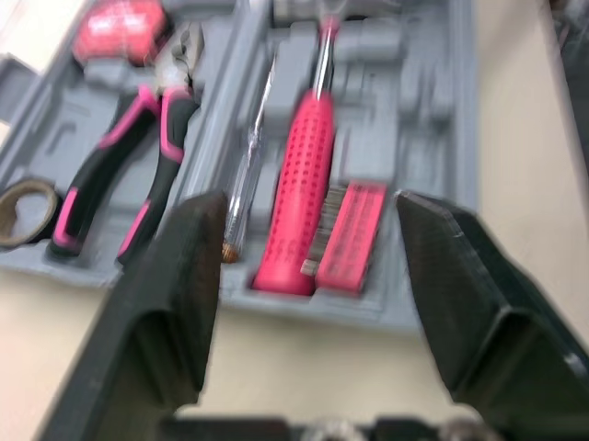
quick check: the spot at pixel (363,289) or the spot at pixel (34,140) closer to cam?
spot at pixel (363,289)
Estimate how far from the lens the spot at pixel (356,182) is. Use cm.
15.7
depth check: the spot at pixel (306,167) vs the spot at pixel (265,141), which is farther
spot at pixel (265,141)
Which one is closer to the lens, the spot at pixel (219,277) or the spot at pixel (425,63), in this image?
spot at pixel (219,277)
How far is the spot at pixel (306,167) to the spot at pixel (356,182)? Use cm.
2.3
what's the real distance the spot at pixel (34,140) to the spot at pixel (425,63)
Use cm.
23.5
